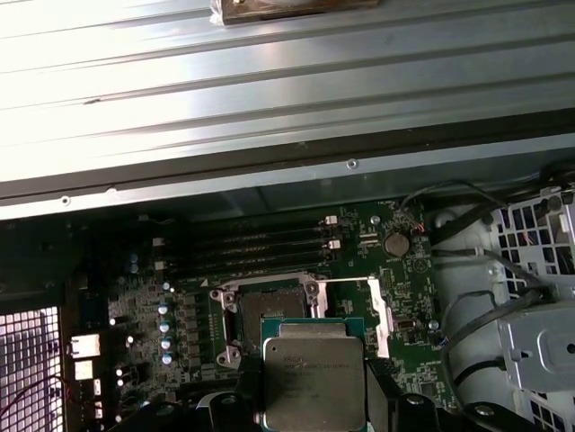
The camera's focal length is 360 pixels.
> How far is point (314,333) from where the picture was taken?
15.1 cm.
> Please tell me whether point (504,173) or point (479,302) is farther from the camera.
Point (479,302).
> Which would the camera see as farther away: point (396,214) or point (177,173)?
Point (396,214).
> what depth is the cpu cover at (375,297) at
29.8 cm.
